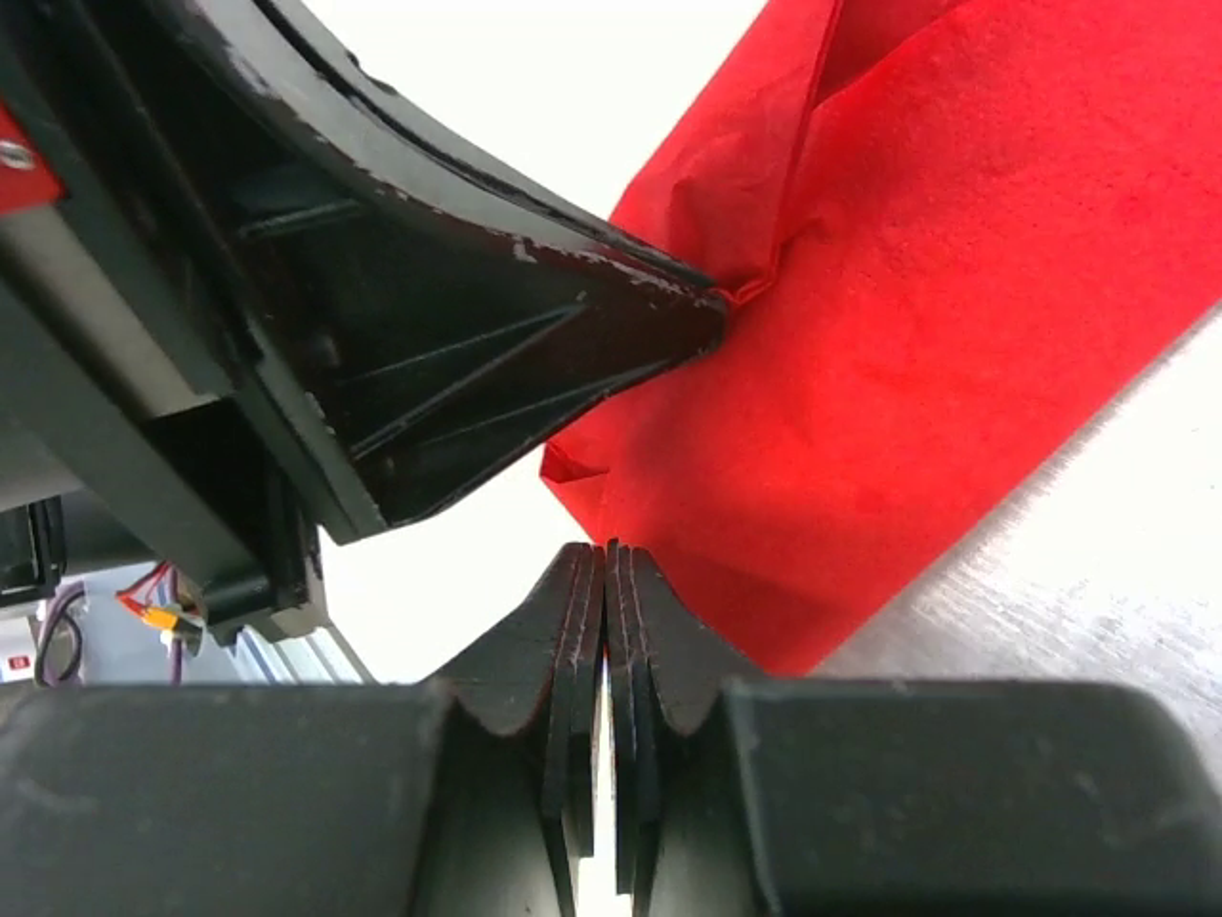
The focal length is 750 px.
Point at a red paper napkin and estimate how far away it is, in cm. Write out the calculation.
Position in the image: (948, 205)
Endpoints: (720, 69), (1065, 440)
Apparent span = √((1065 − 720)² + (440 − 69)²) = 507 px
True span ≈ 9.1 cm
Depth = focal length × true span / apparent span = 750 × 9.1 / 507 = 13.5 cm
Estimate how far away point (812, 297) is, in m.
0.143
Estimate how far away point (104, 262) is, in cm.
7.4
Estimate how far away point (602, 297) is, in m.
0.131
